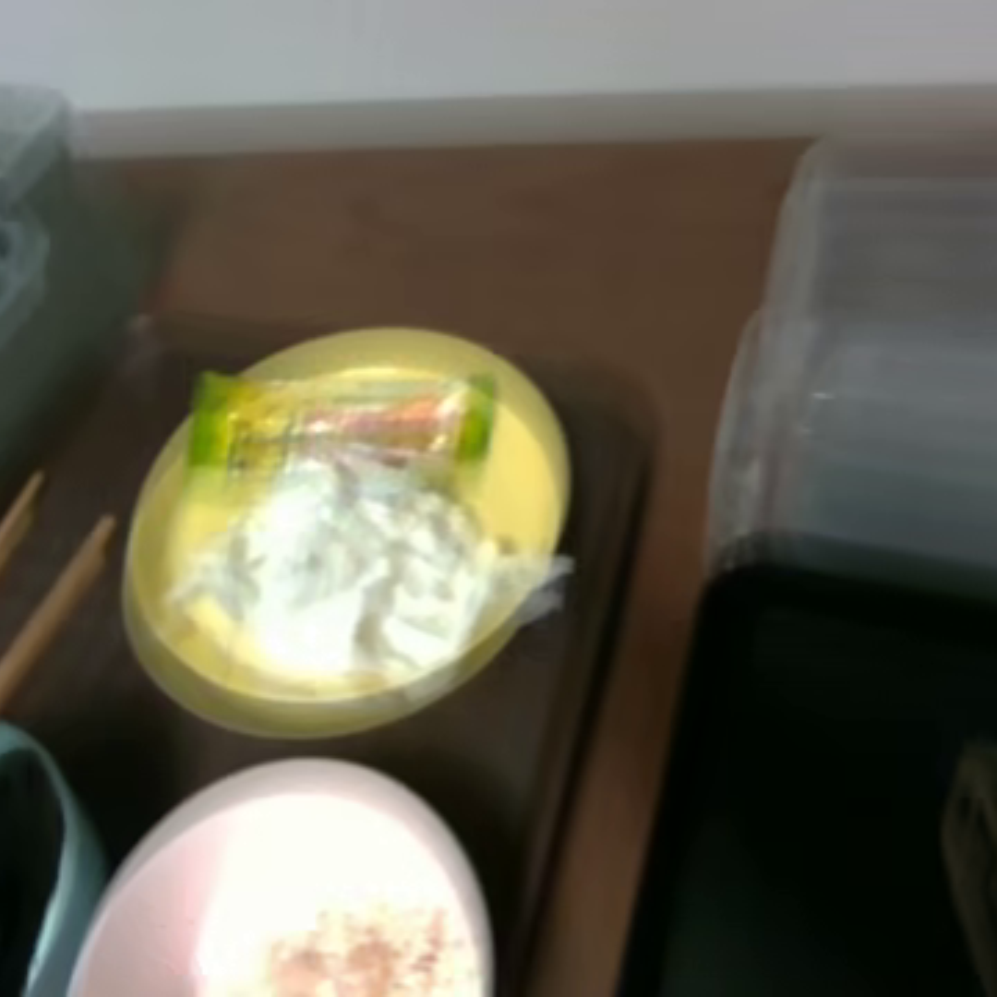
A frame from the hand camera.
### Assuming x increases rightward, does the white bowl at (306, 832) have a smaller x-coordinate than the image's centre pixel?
yes

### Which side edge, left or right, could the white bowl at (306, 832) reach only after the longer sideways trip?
right

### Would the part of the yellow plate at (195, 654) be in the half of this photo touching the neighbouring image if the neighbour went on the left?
yes

